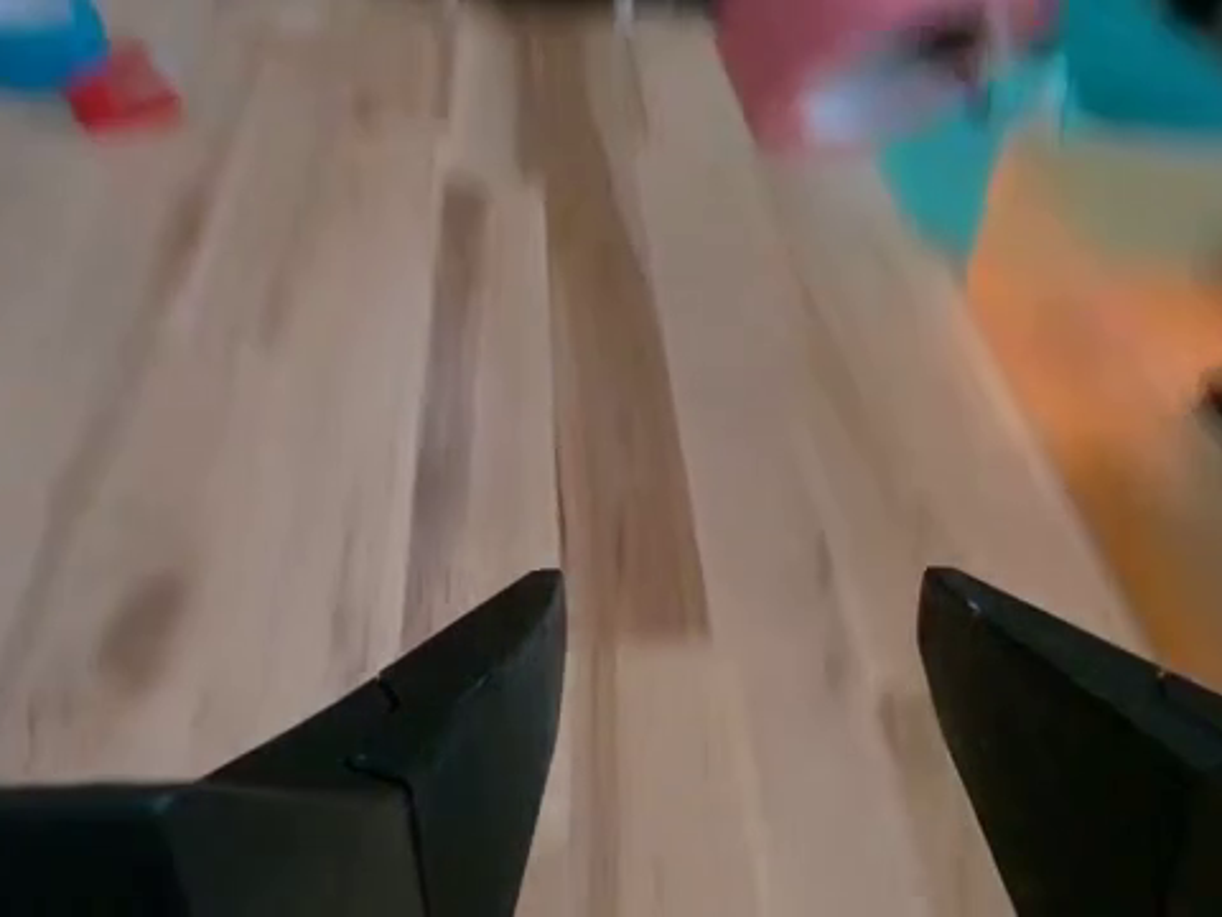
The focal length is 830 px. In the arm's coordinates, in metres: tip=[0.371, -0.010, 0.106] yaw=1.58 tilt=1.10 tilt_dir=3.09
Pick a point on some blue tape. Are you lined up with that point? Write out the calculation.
Blue tape: pixel (26, 59)
Where the gripper would land if it went straight down: (650, 872)
Gap right in the image ~ -0.275 m
Gap up in the image ~ 0.293 m
Image right, in the arm's axes = (cos(yaw), sin(yaw)) = (cos(1.58), sin(1.58)) = (-0.009, 1.000)
Image up, in the arm's axes = (-sin(yaw), cos(yaw)) = (-1.000, -0.009)
Move = gap right * image right + gap up * image up = -0.275 * (-0.009, 1.000) + 0.293 * (-1.000, -0.009) = (-0.291, -0.278) m
New position = tip + move = (0.371, -0.010) + (-0.291, -0.278) = (0.080, -0.288) m
Distance to move = sqrt((-0.291)**2 + (-0.278)**2) = 0.402 m
Lined up (within 0.02 m)? 0.402 >= 0.02, so no
